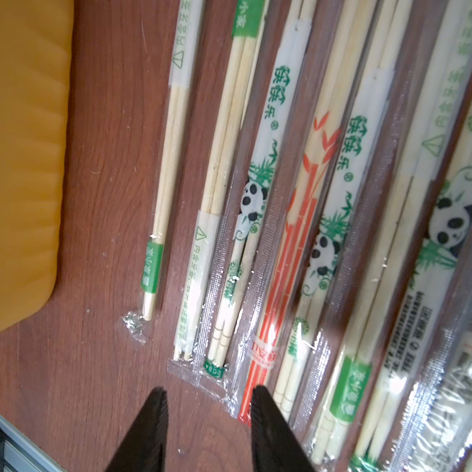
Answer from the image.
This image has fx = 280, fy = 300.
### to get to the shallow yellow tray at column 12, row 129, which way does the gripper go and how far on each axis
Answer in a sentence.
You'd move 9.9 cm to the left, 7.5 cm up and 8.0 cm forward.

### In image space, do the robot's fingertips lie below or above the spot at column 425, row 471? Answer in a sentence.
The robot's fingertips appear above the spot at column 425, row 471 in the photo.

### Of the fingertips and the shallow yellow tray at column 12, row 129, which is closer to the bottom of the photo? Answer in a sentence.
The fingertips are nearer the bottom of the photo than the shallow yellow tray at column 12, row 129.

